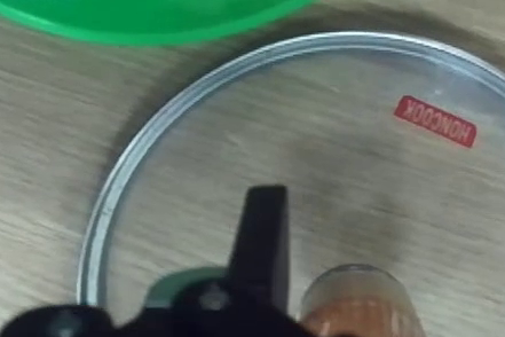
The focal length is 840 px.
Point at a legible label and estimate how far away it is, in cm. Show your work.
Location: (419, 114)
Opposite edges: (399, 104), (475, 137)
Apparent size = sqrt((475 - 399)^2 + (137 - 104)^2) = 83 px
Real size ≈ 2.7 cm
Distance = focal length * real size / apparent size = 840 * 2.7 / 83 = 27.3 cm
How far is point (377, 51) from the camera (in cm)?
26.9
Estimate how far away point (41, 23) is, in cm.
19.1
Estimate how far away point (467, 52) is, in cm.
26.2
